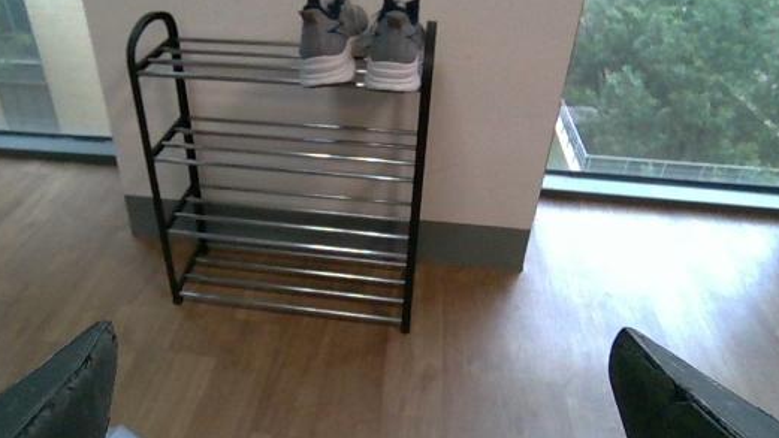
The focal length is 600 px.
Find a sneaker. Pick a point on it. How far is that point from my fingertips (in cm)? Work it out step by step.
Where the fingertips would meet: at (362, 342), depth: about 10.0 cm
Sneaker: at (334, 21), depth: about 86.0 cm
Ahead = object depth - fingertip depth = 86.0 - 10.0 = 76.0 cm
Right of the fingertips: about 1.9 cm
Down from the fingertips: about -29.3 cm
Distance = sqrt(ahead^2 + right^2 + down^2) = sqrt(76.0^2 + 1.9^2 + (-29.3)^2) = 81.5 cm
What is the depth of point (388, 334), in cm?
113.6
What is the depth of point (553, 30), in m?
1.003
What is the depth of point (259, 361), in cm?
108.6
